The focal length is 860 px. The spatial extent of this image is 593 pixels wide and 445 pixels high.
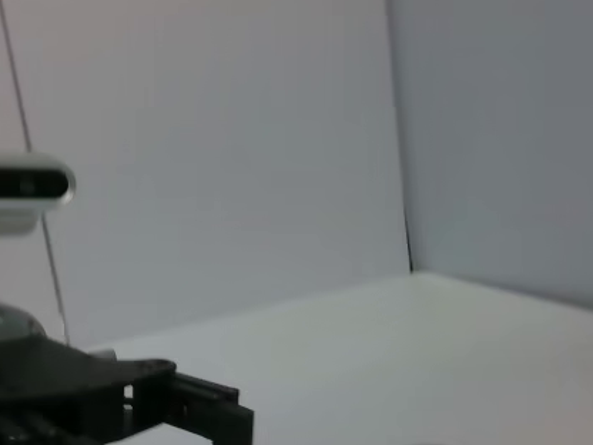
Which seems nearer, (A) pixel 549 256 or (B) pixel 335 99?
(A) pixel 549 256

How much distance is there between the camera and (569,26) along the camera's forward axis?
72.5 cm

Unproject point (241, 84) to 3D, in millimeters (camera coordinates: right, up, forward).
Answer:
(-56, 139, 880)

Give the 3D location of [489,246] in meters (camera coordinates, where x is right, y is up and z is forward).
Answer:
(0.194, -0.024, 0.871)

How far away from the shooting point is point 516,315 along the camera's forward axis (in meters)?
0.775

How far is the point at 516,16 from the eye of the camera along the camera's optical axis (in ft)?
2.547

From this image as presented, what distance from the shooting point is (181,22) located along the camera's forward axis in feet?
2.781

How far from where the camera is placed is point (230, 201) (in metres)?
0.890

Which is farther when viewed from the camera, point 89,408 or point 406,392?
point 406,392

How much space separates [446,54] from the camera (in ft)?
2.856

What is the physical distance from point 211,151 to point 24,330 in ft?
1.504

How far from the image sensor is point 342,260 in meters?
0.954

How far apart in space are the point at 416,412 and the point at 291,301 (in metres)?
0.360

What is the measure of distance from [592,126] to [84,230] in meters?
0.468

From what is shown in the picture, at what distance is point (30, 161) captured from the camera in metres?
0.412

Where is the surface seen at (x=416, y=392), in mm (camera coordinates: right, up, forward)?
(86, -122, 616)

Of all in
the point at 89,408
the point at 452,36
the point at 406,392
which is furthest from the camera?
the point at 452,36

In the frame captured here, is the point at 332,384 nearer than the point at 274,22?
Yes

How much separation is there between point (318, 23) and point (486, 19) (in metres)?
0.181

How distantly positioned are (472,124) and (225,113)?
0.803 feet

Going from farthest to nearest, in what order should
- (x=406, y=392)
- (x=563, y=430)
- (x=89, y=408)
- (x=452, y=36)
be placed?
1. (x=452, y=36)
2. (x=406, y=392)
3. (x=563, y=430)
4. (x=89, y=408)

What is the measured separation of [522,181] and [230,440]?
0.506 meters

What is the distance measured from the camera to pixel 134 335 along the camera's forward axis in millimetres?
863
